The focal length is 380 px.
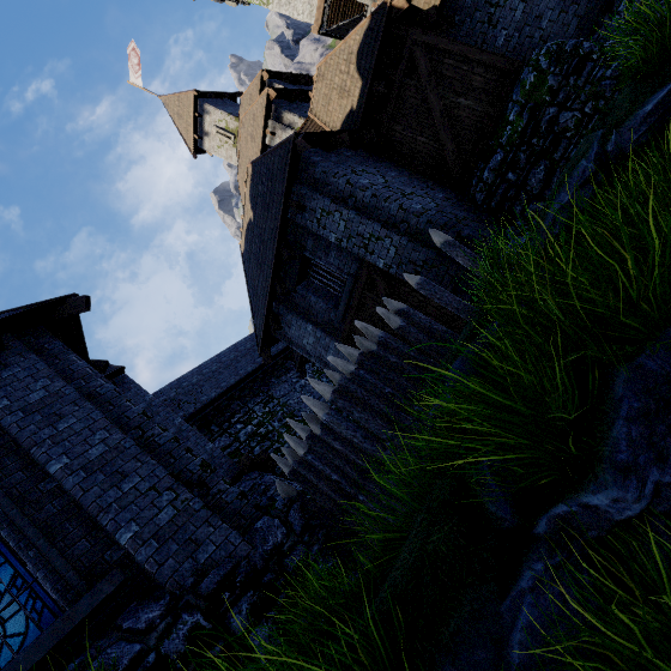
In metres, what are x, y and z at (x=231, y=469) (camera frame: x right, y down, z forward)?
(-3.34, 4.32, 12.37)

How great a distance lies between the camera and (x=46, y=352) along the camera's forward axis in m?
7.05

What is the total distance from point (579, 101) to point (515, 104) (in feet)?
4.39

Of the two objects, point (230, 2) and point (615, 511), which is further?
point (230, 2)

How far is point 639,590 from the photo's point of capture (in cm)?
161

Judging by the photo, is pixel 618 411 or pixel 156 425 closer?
pixel 618 411

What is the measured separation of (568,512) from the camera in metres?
1.84

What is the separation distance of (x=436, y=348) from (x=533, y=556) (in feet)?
13.7

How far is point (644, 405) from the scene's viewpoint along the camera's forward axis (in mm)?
1814

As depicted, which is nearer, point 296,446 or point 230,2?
point 296,446

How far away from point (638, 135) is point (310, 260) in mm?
8317

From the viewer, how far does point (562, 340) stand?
2.26m

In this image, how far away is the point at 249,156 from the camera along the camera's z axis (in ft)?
61.1

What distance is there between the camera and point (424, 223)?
8.75 meters

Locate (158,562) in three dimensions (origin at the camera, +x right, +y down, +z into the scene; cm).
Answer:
(-222, 285, 482)

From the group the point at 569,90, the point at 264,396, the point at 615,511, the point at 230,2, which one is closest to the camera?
the point at 615,511

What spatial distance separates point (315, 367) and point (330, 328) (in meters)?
15.0

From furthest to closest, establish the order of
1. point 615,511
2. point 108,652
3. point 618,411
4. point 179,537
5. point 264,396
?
point 264,396 > point 179,537 > point 108,652 > point 618,411 > point 615,511

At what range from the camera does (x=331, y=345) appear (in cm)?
1177

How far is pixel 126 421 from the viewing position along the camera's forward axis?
6.40m

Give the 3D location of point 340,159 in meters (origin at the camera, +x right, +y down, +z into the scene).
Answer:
(0.15, -4.73, 10.41)

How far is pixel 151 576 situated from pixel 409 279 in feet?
18.6

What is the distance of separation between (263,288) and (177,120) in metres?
22.9
